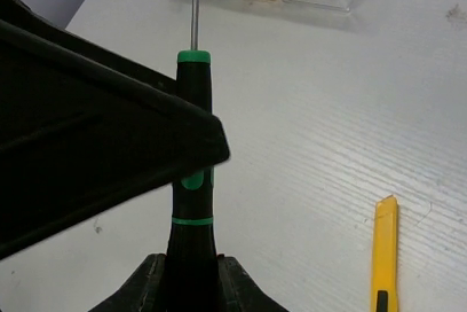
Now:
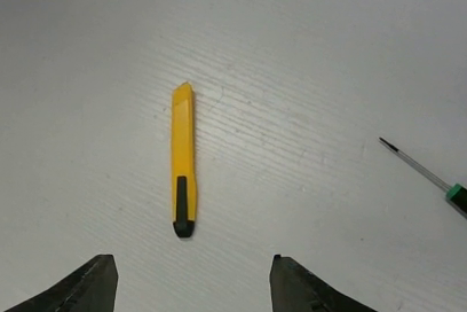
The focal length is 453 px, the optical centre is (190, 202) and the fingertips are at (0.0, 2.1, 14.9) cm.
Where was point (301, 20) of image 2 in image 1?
out of view
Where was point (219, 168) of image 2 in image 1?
[424, 286]
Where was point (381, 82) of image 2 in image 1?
out of view
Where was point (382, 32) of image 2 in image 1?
out of view
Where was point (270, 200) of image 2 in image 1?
out of view
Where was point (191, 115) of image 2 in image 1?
[395, 228]
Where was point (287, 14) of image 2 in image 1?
out of view
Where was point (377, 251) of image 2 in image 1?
out of view
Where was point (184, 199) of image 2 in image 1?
out of view
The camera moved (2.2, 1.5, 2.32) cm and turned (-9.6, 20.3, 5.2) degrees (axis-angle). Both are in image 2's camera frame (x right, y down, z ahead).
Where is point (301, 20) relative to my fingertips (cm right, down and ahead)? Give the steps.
In image 1: out of view, so can't triangulate
Depth by eye ≈ 29.7 cm
Right of the camera = (x − centre x) × depth ÷ focal length = (301 − 190) × 29.7 ÷ 453 = 7.3 cm
Down from the camera = (y − centre y) × depth ÷ focal length = (20 − 202) × 29.7 ÷ 453 = -11.9 cm
Offset = (right, down, depth) − fingertips = (7.3, -11.9, 29.7) − (0.0, 2.1, 14.9) = (7.3, -14.0, 14.8) cm
Between the fingers? no
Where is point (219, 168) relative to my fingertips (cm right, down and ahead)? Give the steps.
In image 1: (424, 286)
Lens distortion: small, but the shift is too small to rely on once the turn is undone
Depth by eye ≈ 29.2 cm
Right of the camera = (x − centre x) × depth ÷ focal length = (219 − 190) × 29.2 ÷ 453 = 1.9 cm
Down from the camera = (y − centre y) × depth ÷ focal length = (168 − 202) × 29.2 ÷ 453 = -2.2 cm
Offset = (right, down, depth) − fingertips = (1.9, -2.2, 29.2) − (0.0, 2.1, 14.9) = (1.9, -4.3, 14.3) cm
Between the fingers? no
